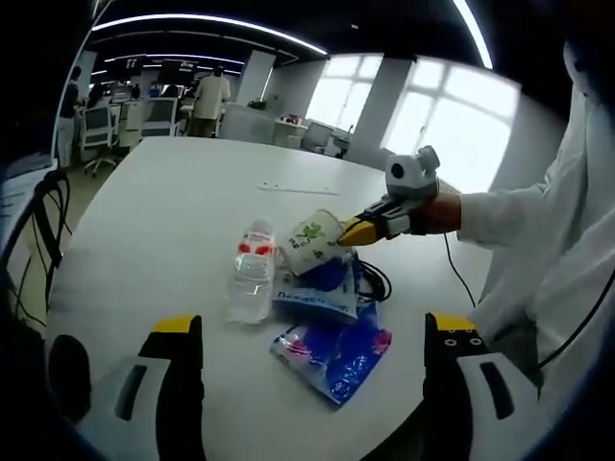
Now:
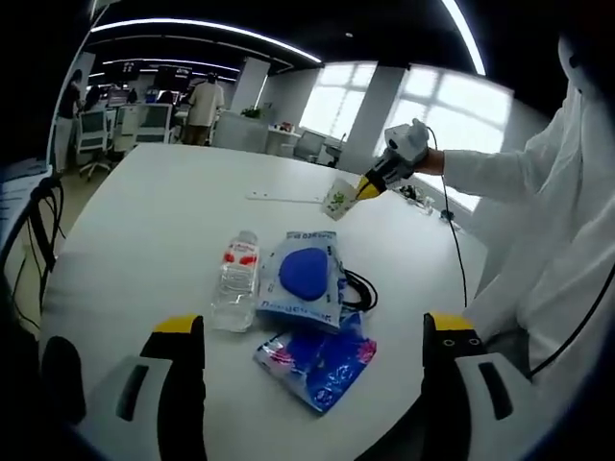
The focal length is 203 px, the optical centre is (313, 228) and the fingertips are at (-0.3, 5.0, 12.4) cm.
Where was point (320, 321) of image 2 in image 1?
[337, 311]
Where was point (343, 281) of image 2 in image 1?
[359, 272]
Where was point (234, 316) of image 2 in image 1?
[250, 307]
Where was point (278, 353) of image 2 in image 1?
[295, 345]
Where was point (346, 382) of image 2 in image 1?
[363, 373]
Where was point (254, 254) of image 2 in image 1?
[270, 243]
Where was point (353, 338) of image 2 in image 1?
[368, 329]
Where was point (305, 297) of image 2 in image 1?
[321, 287]
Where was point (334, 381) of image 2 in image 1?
[352, 373]
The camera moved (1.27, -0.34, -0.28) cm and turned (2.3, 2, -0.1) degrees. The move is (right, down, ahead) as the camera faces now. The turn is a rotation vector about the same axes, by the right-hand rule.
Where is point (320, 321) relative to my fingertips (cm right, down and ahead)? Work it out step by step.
Same point in image 1: (337, 311)
Lens distortion: too large to triangulate
Depth by eye: about 21.9 cm
Right of the camera: about 0.8 cm
Down from the camera: about 10.9 cm
From the fingertips = (right, down, depth) - fingertips = (0.8, 10.9, 21.9) - (-0.3, 5.0, 12.4) = (1.1, 5.9, 9.5) cm
Between the fingers? no
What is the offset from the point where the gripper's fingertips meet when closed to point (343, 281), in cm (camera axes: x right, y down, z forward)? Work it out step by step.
Same point in image 1: (359, 272)
Lens distortion: small
With the camera's turn undone = (359, 272) rotated by (-2.3, -2, 0.1) degrees = (352, 280)
Disparity in x = 352 - 343 = 9 px, too small to triangulate
Depth by eye: about 29.9 cm
Right of the camera: about 4.5 cm
Down from the camera: about 8.2 cm
From the fingertips = (right, down, depth) - fingertips = (4.5, 8.2, 29.9) - (-0.3, 5.0, 12.4) = (4.8, 3.2, 17.5) cm
Between the fingers? no
